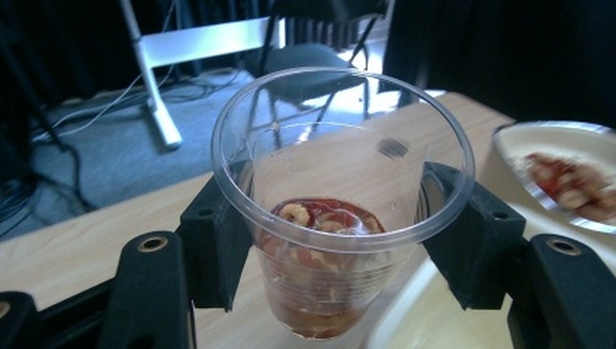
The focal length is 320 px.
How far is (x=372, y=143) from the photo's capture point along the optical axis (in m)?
0.133

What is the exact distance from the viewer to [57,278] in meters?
0.313

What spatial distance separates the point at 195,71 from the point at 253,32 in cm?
45.1

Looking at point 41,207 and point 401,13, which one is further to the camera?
point 401,13

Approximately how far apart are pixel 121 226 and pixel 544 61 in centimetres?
146.9

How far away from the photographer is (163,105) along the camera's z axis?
1.687m

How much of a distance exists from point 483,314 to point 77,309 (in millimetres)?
333

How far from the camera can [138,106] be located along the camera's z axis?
175.1 centimetres

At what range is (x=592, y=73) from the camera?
1.082 meters

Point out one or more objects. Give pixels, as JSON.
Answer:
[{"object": "clear plastic cup", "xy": [342, 197]}]

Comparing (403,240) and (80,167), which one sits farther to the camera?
(80,167)

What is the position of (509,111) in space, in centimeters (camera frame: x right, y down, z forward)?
(87.1, -27.6, 135.8)

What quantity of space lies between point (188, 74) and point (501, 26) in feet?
5.568

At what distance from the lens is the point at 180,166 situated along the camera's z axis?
1383 mm

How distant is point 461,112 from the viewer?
0.590 metres

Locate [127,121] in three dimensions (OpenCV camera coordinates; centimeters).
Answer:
(-94.7, -28.0, 164.1)

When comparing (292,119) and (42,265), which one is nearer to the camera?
(292,119)

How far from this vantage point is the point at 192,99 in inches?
72.38
